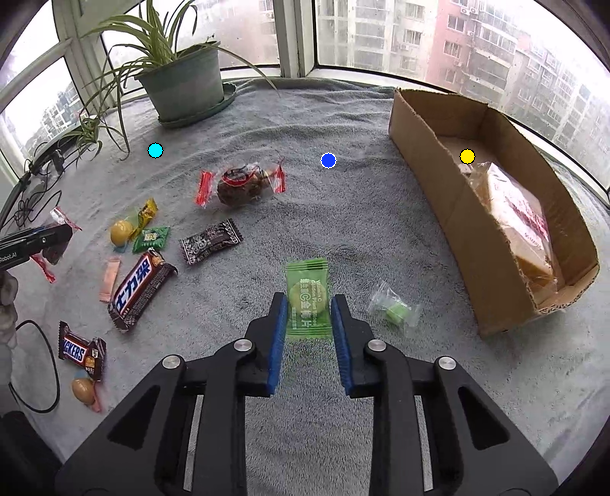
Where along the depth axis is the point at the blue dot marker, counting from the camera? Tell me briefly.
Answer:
That's 0.228m.
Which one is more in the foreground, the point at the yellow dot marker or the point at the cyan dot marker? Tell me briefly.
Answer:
The point at the yellow dot marker, by the look of it.
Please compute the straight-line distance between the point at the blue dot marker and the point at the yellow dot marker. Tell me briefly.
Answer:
roughly 0.180m
